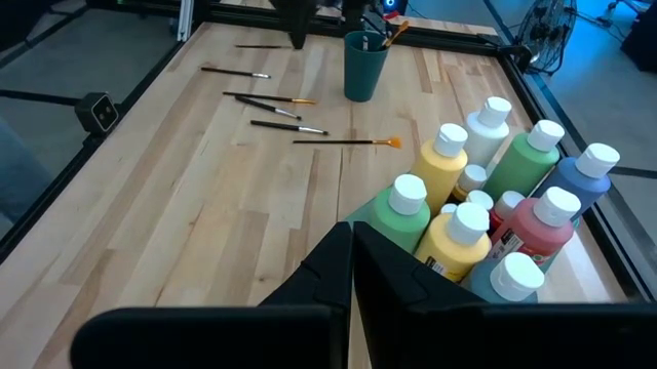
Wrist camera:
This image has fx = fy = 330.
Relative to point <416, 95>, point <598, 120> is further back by 1558 millimeters.
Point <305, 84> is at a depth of 652 millimeters.
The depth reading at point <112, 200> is 429 millimeters.
